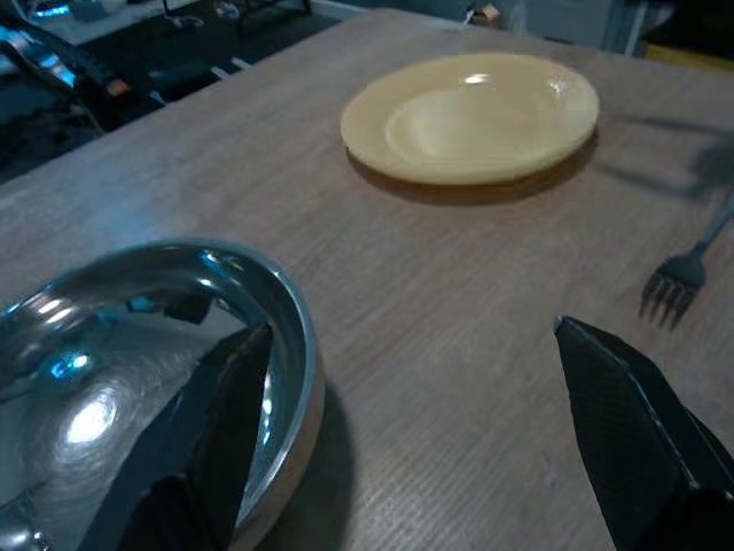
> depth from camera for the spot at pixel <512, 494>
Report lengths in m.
roughly 0.194 m
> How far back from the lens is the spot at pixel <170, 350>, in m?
roughly 0.223 m
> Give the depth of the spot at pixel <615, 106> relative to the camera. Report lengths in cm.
roughly 39.7 cm
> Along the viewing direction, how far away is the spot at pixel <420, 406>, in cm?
roughly 22.9 cm
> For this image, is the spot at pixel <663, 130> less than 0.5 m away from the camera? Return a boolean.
true
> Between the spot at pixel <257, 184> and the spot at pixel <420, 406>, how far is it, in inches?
roughly 9.7 in
